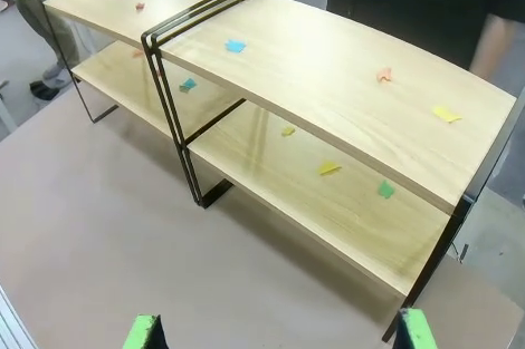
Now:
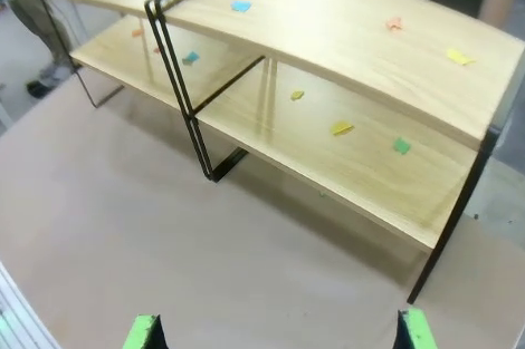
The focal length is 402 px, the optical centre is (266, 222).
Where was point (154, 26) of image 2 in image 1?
[150, 59]
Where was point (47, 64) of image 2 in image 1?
[51, 65]
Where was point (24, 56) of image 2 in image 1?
[29, 55]
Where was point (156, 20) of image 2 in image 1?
[152, 54]
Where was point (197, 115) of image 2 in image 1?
[188, 145]
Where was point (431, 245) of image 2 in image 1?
[405, 293]
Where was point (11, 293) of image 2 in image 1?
[1, 299]
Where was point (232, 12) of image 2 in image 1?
[226, 53]
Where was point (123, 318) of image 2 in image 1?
[107, 336]
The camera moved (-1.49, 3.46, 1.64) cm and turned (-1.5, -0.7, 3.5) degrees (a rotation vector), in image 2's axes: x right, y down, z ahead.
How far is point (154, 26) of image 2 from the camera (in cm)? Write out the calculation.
Match in image 1: (150, 59)
Lens distortion: too large to triangulate
Depth by eye ≈ 45.8 cm
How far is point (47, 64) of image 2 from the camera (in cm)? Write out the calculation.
Match in image 1: (51, 65)
Lens distortion: too large to triangulate
Depth by eye ≈ 269.6 cm
